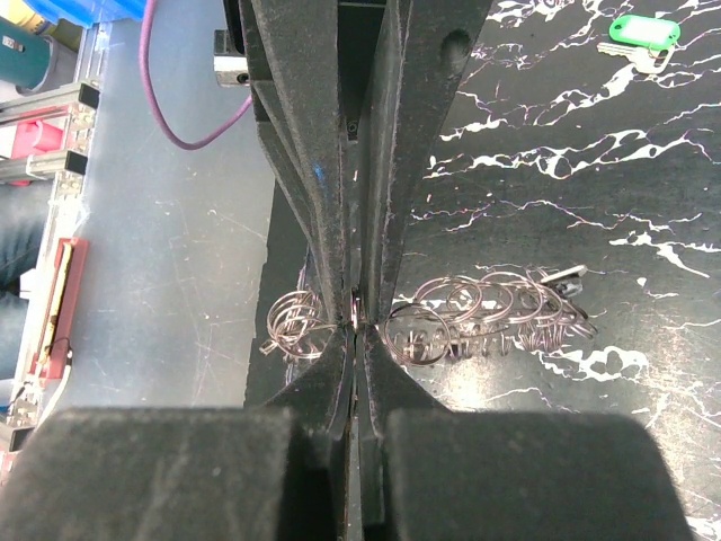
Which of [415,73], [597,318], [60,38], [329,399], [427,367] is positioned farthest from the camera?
[60,38]

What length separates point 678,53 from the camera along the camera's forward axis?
32.6 cm

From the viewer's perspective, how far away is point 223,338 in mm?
494

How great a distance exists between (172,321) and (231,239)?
12.9cm

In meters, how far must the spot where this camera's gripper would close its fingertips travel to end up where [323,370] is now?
0.050

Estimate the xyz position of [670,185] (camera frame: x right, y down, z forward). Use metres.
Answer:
(0.225, -0.065, 0.317)

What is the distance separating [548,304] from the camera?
0.342m

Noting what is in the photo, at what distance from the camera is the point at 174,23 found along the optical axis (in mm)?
628

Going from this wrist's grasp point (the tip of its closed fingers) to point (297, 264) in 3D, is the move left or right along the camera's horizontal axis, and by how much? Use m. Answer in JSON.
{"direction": "left", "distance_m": 0.064}

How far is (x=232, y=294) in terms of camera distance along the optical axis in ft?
1.631

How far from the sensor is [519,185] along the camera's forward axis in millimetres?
367

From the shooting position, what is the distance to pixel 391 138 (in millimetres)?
112

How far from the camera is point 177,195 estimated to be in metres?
0.568

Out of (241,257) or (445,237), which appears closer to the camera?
(445,237)

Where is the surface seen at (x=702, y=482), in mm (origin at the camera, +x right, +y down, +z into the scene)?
(223, 135, 285)

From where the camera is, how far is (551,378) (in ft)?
1.100

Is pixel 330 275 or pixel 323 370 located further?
pixel 330 275

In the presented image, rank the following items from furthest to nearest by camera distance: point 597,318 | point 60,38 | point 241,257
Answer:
point 60,38
point 241,257
point 597,318

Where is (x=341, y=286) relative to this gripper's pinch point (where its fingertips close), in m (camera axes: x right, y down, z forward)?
(-0.004, -0.016, -0.021)

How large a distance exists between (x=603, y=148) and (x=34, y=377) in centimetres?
74.1

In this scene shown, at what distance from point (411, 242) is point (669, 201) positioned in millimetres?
200

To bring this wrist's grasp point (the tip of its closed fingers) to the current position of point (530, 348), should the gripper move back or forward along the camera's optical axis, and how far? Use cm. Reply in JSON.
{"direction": "forward", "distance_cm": 19.5}

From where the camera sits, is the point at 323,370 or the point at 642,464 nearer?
the point at 642,464

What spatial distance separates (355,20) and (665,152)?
301 mm

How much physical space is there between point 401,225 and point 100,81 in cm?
77.0

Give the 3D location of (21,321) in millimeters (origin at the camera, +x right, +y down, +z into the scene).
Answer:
(-617, 85, 795)

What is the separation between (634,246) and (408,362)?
0.193m
